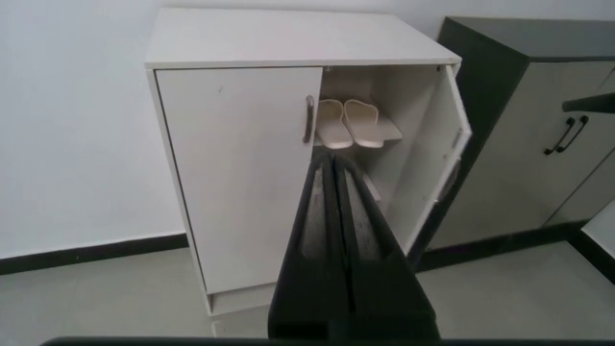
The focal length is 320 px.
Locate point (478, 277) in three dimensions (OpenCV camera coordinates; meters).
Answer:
(0.619, 0.360, 1.117)

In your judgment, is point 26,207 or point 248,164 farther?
point 26,207

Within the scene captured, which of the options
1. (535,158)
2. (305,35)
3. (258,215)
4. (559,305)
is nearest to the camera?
(305,35)

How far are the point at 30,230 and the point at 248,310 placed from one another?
2.094ft

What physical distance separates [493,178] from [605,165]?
49.0cm

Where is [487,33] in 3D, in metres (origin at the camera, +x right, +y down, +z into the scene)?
(0.392, -0.310, 0.669)

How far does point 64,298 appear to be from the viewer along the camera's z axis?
0.887 meters

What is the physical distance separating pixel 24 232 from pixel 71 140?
0.352 m

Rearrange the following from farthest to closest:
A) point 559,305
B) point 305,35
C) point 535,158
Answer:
point 559,305
point 535,158
point 305,35

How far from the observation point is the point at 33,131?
0.681 metres

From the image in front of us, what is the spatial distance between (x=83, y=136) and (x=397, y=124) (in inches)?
28.46

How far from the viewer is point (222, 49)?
1.455 feet

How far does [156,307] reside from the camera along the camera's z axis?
2.946 ft

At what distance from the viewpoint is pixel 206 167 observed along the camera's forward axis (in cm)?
52.1

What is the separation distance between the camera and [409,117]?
668 millimetres

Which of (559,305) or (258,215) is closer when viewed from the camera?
(258,215)

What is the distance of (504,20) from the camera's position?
30.32 inches

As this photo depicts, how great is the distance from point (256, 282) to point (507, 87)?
0.725 metres

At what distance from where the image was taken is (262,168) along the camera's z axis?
56.1 centimetres

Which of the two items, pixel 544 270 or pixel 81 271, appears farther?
pixel 544 270

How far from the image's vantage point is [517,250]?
1.218m

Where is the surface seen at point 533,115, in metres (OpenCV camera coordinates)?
(0.493, -0.132, 0.671)

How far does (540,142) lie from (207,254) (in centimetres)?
82.1
